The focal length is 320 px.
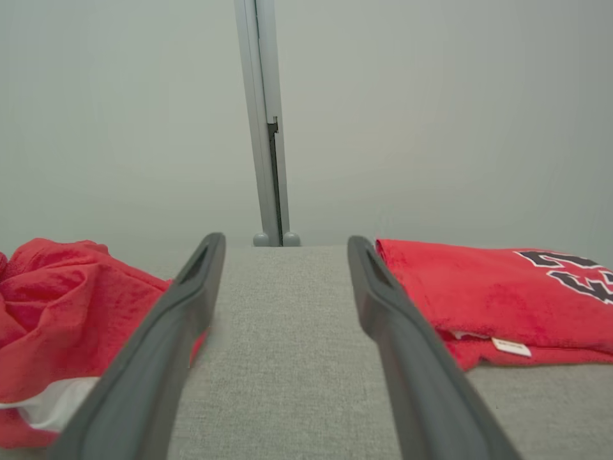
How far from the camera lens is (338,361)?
0.243 meters

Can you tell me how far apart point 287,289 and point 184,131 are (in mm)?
470

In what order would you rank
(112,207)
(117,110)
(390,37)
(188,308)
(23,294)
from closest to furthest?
(188,308)
(23,294)
(390,37)
(117,110)
(112,207)

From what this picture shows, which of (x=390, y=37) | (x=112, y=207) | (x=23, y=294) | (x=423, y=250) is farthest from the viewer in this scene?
(x=112, y=207)

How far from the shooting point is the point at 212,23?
552 mm

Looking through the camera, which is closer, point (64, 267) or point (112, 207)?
point (64, 267)

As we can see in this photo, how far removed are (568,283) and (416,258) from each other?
0.426ft

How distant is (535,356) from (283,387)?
0.186 meters

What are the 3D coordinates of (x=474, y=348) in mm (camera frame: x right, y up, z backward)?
(124, -87, -236)

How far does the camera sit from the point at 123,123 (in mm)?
637

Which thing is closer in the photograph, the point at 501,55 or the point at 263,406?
the point at 263,406

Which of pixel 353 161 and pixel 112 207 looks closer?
pixel 353 161

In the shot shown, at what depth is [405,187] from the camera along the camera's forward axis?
66.8 centimetres

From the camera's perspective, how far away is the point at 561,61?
0.550 m

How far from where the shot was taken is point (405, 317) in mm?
78

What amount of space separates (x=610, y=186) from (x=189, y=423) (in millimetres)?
847

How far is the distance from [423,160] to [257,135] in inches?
13.42

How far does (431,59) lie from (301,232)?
42.4 cm

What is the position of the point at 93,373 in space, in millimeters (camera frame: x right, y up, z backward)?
(-143, -97, -201)

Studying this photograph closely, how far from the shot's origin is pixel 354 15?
0.538 meters

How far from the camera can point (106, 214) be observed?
73.5cm

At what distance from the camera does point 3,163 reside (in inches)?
27.16

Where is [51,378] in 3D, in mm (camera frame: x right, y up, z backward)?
(-152, -89, -175)
